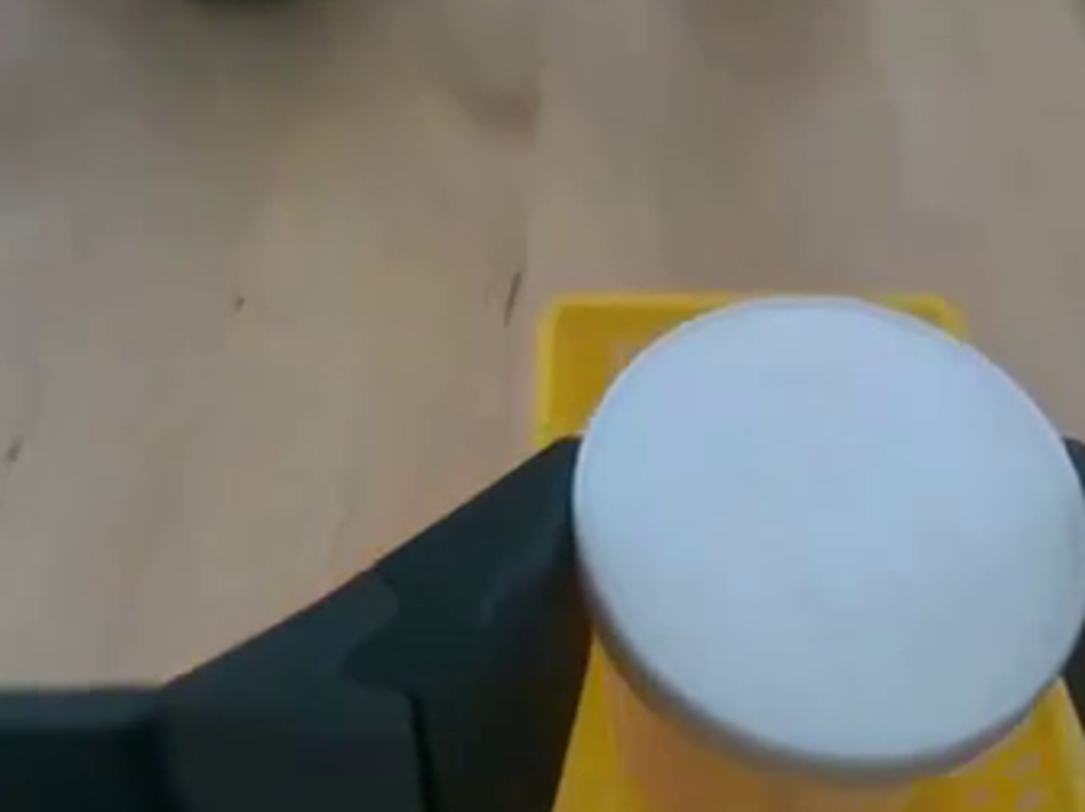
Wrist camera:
1. Tell me how wide the white cap is. (Unit: centimetres) Reply in plain English.
The width across the white cap works out to 4.1 cm.
2. Looking at this photo, what's the depth of the white cap, in centimetres? Reply in plain English.
The white cap is at a depth of 8.1 cm.
